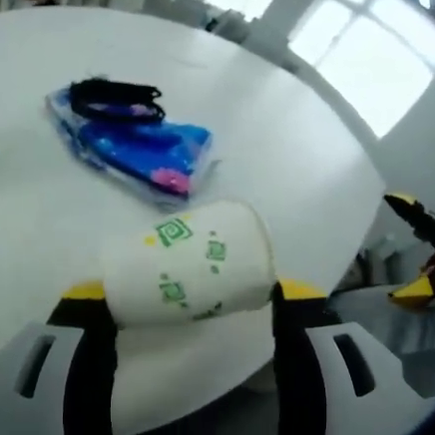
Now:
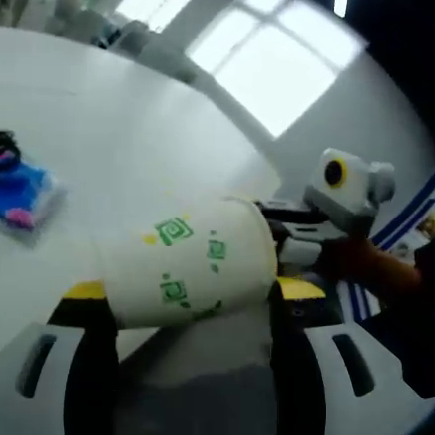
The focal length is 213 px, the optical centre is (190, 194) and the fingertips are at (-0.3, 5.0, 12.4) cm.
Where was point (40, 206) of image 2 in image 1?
[202, 169]
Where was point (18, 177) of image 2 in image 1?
[166, 134]
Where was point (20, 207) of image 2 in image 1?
[172, 168]
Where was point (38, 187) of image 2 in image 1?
[197, 147]
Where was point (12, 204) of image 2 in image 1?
[159, 164]
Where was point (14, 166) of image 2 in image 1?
[157, 122]
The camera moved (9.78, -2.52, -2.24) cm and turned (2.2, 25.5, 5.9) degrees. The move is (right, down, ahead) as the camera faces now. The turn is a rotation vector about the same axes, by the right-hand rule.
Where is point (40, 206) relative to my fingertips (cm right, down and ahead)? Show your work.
In image 1: (202, 169)
Lens distortion: too large to triangulate
Depth by eye ~ 21.1 cm
Right of the camera ~ -18.3 cm
Down from the camera ~ 1.4 cm
Offset = (right, down, depth) - fingertips = (-18.3, 1.4, 21.1) - (-0.3, 5.0, 12.4) = (-18.0, -3.6, 8.7) cm
Between the fingers? no
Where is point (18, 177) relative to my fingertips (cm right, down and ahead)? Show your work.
In image 1: (166, 134)
Lens distortion: too large to triangulate
Depth by eye ~ 20.1 cm
Right of the camera ~ -21.6 cm
Down from the camera ~ -2.2 cm
Offset = (right, down, depth) - fingertips = (-21.6, -2.2, 20.1) - (-0.3, 5.0, 12.4) = (-21.3, -7.2, 7.7) cm
Between the fingers? no
